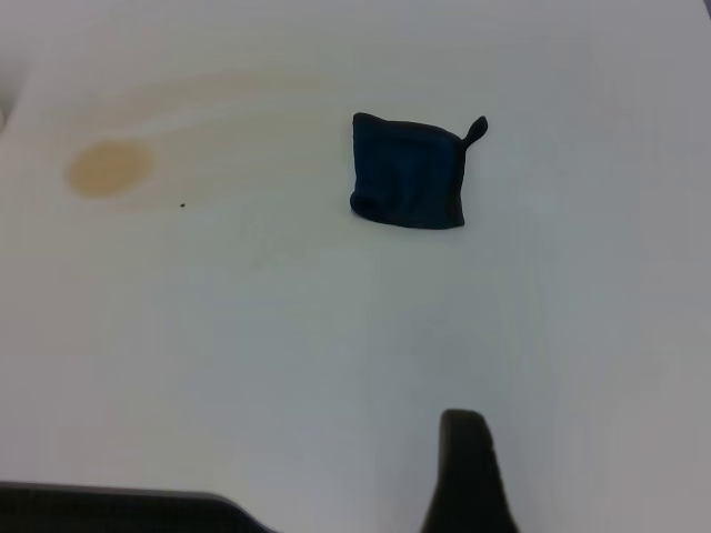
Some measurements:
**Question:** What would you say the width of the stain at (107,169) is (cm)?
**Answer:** around 7.6 cm

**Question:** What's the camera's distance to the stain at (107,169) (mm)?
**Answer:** around 615 mm

